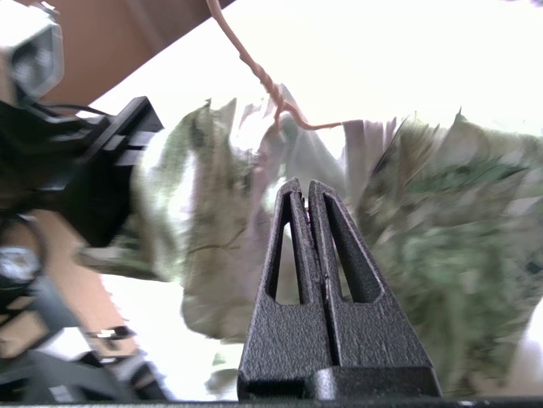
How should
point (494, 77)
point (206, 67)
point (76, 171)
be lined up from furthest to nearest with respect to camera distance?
1. point (206, 67)
2. point (494, 77)
3. point (76, 171)

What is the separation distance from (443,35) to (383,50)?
11.9cm

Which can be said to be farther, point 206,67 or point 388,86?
point 206,67

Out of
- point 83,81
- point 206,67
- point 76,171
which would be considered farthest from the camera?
point 83,81

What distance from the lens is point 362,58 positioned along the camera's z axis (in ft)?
2.357

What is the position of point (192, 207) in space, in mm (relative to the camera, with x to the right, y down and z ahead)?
(-43, 2, 201)

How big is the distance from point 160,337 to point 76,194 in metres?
0.426

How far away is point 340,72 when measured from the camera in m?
0.717

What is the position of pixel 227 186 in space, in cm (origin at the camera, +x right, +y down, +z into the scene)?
(-2.4, -0.9, 20.2)

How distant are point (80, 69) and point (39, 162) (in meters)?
1.467

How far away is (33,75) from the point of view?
0.224 m

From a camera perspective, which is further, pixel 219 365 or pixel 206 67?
pixel 206 67

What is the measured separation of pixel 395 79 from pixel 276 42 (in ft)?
0.875

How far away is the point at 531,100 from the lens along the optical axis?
61.0 cm

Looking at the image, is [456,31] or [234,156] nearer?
[234,156]

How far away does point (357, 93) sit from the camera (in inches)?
26.96

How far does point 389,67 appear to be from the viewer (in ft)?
2.284

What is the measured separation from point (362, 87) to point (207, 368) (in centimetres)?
55.9

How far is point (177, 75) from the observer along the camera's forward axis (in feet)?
2.607

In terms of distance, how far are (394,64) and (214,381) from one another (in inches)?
25.18

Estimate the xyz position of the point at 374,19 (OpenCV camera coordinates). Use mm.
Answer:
(214, -384, 752)

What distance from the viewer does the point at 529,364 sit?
45.6 centimetres

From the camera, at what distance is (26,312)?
61.8cm
